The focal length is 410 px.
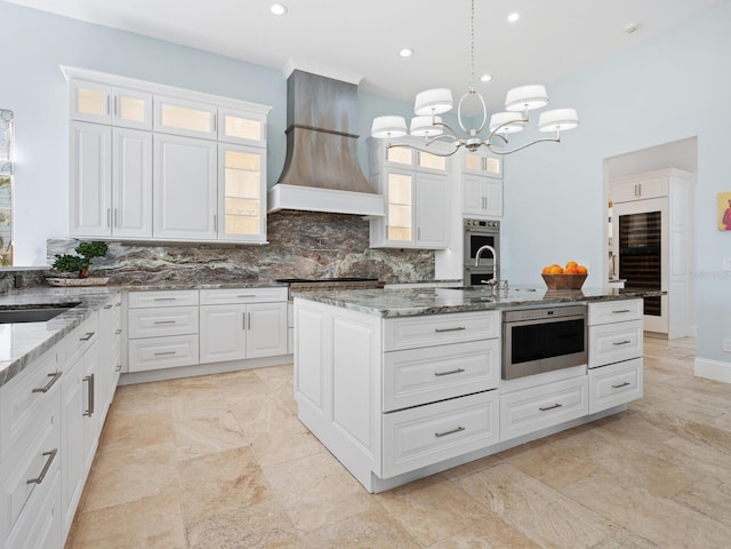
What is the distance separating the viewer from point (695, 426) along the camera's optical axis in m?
2.59

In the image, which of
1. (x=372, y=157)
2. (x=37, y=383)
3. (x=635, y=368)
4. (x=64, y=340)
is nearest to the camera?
(x=37, y=383)

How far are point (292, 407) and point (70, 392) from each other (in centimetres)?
165

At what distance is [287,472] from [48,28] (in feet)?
14.1

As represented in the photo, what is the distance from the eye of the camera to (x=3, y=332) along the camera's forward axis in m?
1.24

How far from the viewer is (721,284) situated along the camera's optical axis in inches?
141

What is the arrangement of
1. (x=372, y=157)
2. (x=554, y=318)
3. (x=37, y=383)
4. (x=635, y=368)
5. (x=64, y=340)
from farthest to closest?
(x=372, y=157)
(x=635, y=368)
(x=554, y=318)
(x=64, y=340)
(x=37, y=383)

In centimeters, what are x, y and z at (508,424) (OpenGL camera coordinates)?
(76, -80, -215)

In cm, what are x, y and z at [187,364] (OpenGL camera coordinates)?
(-161, -82, -369)

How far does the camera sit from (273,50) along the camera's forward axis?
4211 millimetres

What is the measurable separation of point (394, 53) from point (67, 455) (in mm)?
4363

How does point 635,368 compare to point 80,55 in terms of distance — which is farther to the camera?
point 80,55

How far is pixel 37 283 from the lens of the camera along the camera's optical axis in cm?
340

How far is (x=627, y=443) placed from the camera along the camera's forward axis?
235cm

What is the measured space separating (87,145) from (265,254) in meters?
1.87

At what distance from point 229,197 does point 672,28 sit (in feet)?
15.0

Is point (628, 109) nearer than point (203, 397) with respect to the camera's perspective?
No

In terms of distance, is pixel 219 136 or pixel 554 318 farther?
pixel 219 136

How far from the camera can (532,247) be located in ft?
17.8

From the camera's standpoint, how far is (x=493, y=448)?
2.21 m

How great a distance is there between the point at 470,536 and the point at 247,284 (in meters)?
3.02

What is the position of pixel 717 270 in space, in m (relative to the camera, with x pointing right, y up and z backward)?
(3.12, 0.04, -3.59)

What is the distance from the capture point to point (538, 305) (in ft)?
7.38
